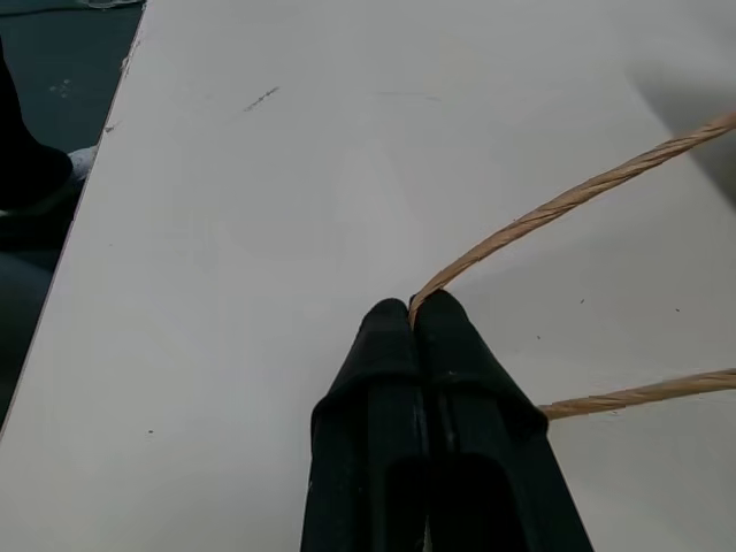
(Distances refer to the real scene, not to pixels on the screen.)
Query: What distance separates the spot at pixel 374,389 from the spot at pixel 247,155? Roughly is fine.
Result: 4 inches
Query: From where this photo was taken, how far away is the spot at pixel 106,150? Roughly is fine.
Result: 6 inches
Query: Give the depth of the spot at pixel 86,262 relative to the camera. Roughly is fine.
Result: 5 inches
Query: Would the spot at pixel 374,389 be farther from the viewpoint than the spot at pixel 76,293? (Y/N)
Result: N
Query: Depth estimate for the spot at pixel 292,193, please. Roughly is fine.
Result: 6 inches
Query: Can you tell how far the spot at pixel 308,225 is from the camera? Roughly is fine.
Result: 5 inches
